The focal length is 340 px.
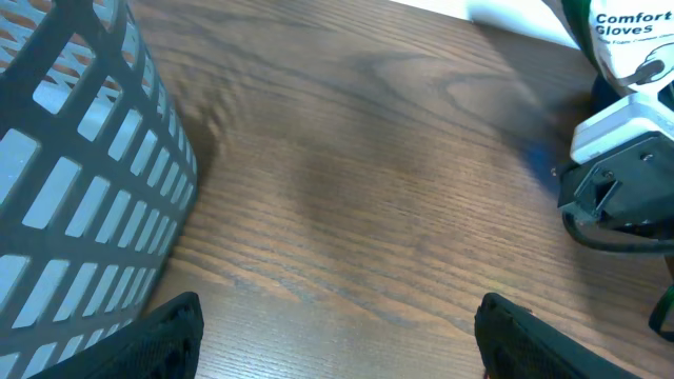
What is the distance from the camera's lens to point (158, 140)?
0.188 metres

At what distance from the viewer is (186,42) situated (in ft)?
1.195

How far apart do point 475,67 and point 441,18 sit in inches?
2.97

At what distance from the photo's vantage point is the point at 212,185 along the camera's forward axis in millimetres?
321

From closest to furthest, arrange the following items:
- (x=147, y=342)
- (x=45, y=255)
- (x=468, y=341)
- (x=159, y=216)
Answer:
1. (x=147, y=342)
2. (x=45, y=255)
3. (x=159, y=216)
4. (x=468, y=341)

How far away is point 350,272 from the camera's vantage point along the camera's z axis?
0.309m

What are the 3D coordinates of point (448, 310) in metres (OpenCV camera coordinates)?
(0.098, 0.109, 0.308)

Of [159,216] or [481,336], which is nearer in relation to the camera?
[481,336]

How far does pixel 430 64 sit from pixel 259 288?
0.977 feet

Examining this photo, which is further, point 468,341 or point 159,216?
point 468,341

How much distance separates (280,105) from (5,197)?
26.6 centimetres

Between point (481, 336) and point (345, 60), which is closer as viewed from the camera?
point (481, 336)

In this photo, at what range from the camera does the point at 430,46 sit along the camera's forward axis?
39.2 centimetres

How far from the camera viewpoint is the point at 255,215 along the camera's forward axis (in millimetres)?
316

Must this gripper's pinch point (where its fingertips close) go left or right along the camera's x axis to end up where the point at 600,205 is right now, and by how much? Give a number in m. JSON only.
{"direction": "right", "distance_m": 0.169}

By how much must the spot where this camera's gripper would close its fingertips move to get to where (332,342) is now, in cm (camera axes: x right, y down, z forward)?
(-0.6, 9.7, 19.6)

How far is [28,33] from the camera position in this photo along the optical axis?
4.32 inches

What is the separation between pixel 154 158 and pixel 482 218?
288 mm

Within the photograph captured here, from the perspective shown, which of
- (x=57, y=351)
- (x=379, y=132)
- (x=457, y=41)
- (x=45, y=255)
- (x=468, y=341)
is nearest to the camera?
(x=45, y=255)

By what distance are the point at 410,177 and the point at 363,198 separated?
0.053 meters

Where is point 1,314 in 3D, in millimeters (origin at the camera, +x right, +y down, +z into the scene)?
(-116, 43, 117)

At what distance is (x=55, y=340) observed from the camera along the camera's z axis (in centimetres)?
15.2

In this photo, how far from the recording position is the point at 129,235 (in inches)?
7.36

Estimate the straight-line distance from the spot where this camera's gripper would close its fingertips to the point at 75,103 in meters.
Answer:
0.114

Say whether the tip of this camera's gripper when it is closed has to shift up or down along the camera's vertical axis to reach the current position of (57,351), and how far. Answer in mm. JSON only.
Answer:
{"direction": "down", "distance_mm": 41}

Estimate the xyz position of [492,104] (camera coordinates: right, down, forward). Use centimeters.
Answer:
(16.8, -9.4, 37.7)

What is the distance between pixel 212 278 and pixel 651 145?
1.042 ft
